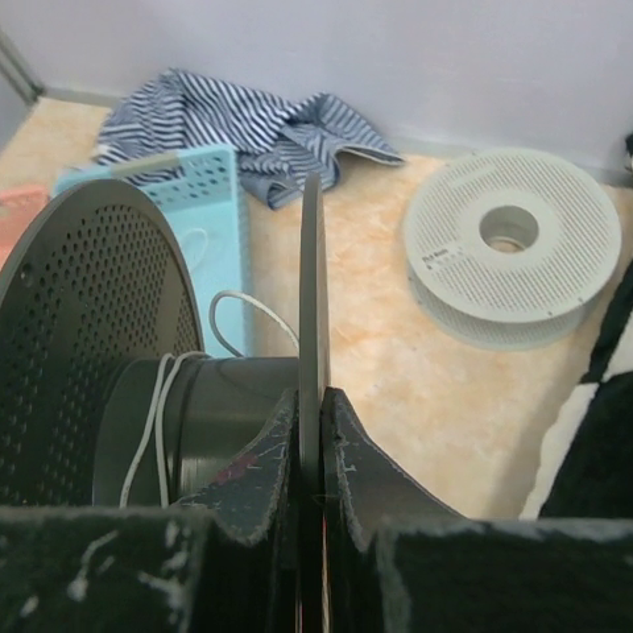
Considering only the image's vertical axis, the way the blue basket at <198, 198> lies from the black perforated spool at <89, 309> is up.
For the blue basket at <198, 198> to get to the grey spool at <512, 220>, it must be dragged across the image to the right.
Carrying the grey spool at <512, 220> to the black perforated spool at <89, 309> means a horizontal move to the left in the frame.
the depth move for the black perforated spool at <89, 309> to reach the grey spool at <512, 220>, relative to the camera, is farther
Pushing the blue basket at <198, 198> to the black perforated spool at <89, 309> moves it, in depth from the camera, closer
